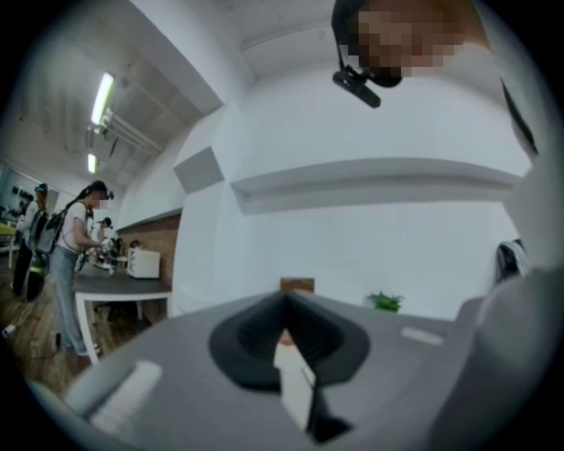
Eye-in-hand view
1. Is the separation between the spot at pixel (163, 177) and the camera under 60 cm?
no
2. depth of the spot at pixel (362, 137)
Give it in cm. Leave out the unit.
49.5
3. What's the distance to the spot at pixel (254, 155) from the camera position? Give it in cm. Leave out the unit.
68.7
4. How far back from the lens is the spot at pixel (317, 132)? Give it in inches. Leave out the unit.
23.0
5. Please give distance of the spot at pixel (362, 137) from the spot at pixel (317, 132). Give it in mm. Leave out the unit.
222
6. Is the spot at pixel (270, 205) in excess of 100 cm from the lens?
no
